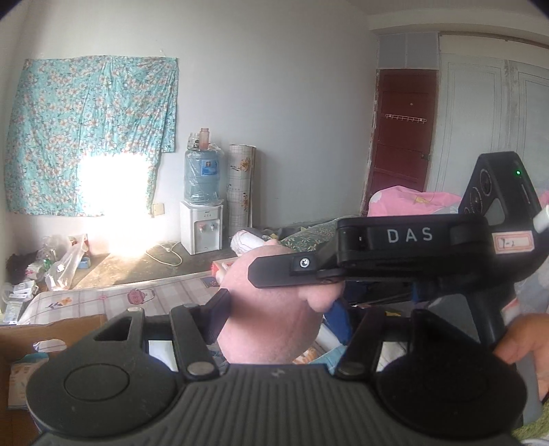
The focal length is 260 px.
Say the depth of the surface at (103, 135). Give it in m.
Answer:
1.4 m
Depth of the surface at (359, 41) from the viewer (m)?
Answer:
2.3 m
Can you tell me whether the surface at (69, 157) or the surface at (354, 120) is closer to the camera?
Answer:
the surface at (69, 157)
